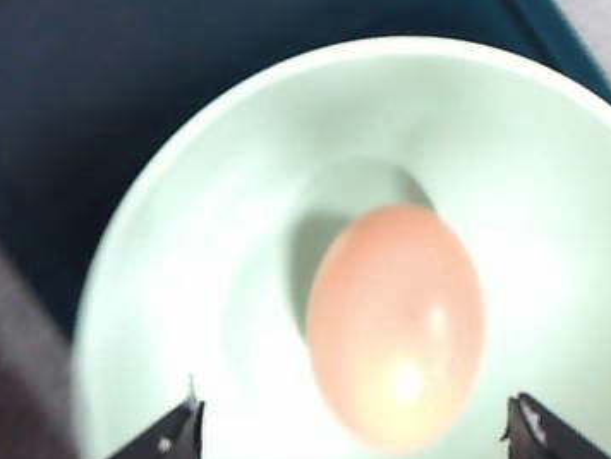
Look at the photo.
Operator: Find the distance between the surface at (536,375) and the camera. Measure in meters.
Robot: 0.206 m.
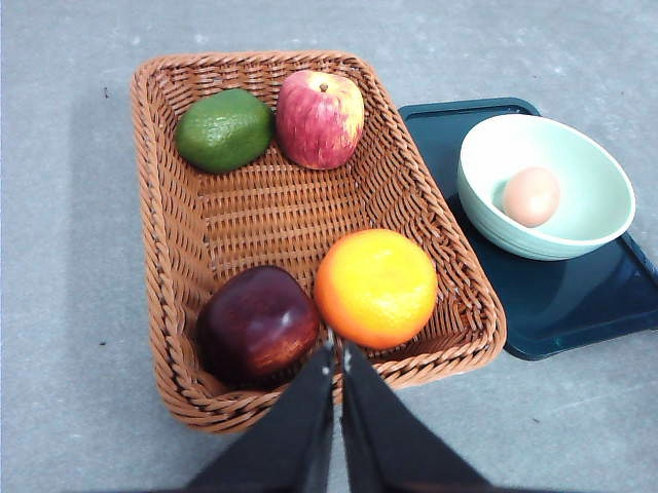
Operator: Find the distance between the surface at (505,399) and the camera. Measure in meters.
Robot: 0.318 m.
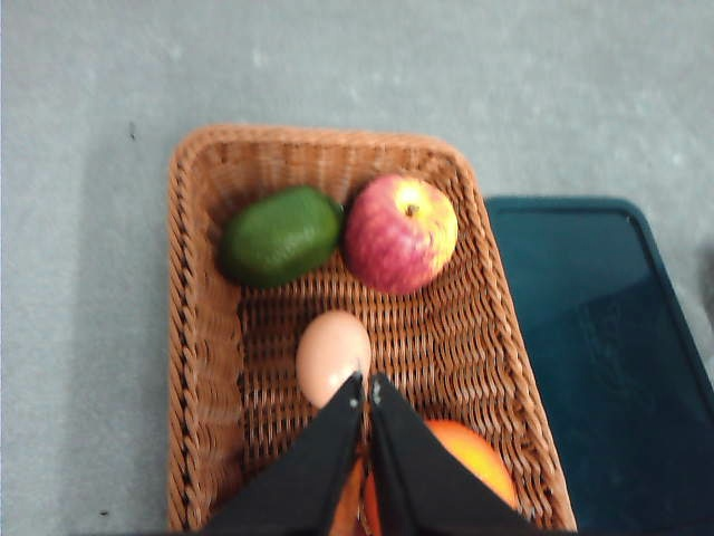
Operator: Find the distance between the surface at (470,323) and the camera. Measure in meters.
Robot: 0.326 m.
